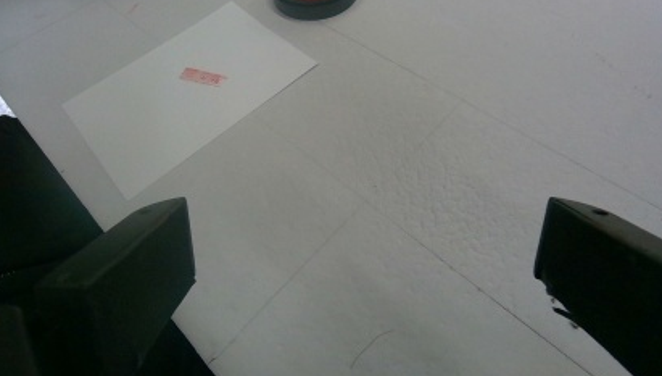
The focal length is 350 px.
Query: How far into the scene is pixel (116,94), counting from the camera?
Result: It's 24.2 centimeters away.
Query: How far is pixel (638,197) from me, looking through this camera?
Result: About 17.6 centimeters from the camera.
Query: Verify: pixel (405,325) has smaller depth from the camera than pixel (289,15).
Result: yep
Query: Looking at this photo, what's the depth of pixel (158,66)?
Result: The camera is 25.2 centimeters from pixel (158,66).
Query: Depth reading at pixel (269,158)?
Result: 20.6 centimeters, roughly.
